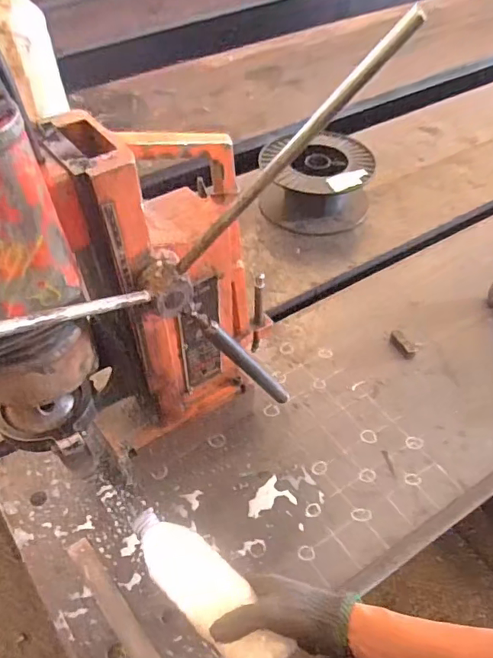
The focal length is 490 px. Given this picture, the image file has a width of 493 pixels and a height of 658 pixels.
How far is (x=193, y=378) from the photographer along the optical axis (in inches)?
28.09

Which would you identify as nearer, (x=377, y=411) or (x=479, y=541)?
(x=377, y=411)

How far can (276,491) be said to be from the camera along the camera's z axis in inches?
28.79

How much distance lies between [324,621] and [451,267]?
866 millimetres

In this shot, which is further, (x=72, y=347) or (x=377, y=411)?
(x=377, y=411)

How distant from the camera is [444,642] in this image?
1.226ft

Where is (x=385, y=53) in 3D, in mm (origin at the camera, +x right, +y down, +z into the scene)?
(97, -181, 387)

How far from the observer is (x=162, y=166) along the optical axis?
548 millimetres

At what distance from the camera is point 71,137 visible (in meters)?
0.516

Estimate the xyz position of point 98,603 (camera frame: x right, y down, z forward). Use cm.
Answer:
(-20.5, 37.6, 61.0)

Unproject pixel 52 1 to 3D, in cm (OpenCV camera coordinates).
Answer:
(-76.7, -124.4, 232.9)

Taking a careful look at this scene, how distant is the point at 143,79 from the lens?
168.9 cm

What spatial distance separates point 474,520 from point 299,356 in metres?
0.940

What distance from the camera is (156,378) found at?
2.130 ft

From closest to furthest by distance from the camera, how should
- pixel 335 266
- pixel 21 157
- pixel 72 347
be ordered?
pixel 21 157, pixel 72 347, pixel 335 266

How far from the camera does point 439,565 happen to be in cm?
127.9

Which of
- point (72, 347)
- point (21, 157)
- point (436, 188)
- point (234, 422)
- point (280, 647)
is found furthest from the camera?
point (436, 188)

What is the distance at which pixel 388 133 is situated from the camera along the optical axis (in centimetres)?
156.6

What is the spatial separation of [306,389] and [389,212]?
0.582 m

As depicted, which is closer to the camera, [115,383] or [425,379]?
[115,383]

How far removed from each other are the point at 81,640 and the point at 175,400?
34.9 centimetres

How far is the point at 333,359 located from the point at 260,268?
299 mm

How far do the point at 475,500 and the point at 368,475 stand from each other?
0.581m
